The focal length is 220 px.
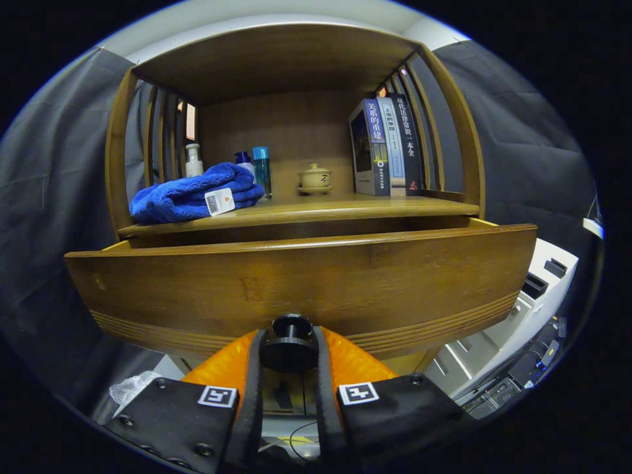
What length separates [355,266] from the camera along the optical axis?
14.7 cm

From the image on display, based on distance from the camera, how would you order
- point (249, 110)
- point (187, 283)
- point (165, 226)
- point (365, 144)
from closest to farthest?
point (187, 283) → point (165, 226) → point (365, 144) → point (249, 110)

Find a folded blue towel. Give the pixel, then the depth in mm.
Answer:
(191, 195), 237 mm

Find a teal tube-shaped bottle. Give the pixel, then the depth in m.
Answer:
(261, 170), 0.491 m

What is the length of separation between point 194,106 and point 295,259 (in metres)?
0.681

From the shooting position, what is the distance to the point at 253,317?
0.152 meters

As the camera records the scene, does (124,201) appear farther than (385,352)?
Yes

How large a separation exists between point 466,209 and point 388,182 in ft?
0.628

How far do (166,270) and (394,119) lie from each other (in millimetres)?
495

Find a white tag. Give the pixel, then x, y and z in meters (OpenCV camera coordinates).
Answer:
(220, 201), at (-0.133, -0.059, 0.278)

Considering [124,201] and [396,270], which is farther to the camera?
[124,201]

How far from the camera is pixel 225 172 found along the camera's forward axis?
0.295 metres

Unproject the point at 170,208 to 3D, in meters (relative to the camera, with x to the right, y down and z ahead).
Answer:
(-0.166, -0.040, 0.206)

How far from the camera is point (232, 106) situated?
1.695ft

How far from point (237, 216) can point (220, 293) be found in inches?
4.90

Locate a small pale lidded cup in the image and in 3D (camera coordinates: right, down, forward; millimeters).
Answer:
[315, 178], at (2, -162, 499)

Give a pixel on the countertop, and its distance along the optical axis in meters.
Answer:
(322, 209), 0.247 meters

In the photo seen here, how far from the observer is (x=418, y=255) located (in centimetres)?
15.0

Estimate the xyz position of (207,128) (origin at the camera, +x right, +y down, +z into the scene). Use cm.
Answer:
(-32.2, -39.9, 52.9)

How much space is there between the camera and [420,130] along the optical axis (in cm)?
36.2

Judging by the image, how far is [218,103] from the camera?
19.94 inches

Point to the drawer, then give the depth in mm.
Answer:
(296, 283), 147 mm

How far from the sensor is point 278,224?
26.4 cm
